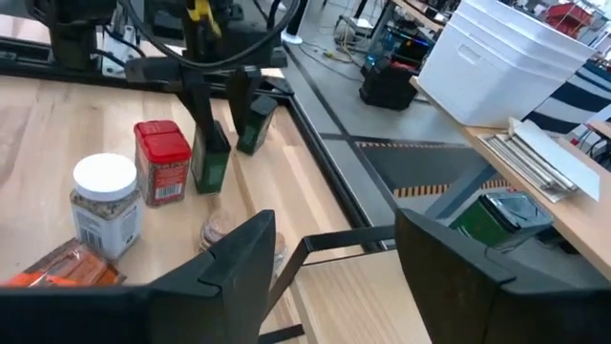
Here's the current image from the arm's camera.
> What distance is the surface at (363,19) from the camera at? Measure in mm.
4035 mm.
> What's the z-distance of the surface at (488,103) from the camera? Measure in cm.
95.0 cm.
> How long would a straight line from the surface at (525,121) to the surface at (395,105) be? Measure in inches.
74.5 in.
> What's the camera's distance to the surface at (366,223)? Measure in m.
0.461 m.
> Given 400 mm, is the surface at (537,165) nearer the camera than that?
No.
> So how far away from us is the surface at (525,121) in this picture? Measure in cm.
106.2 cm.
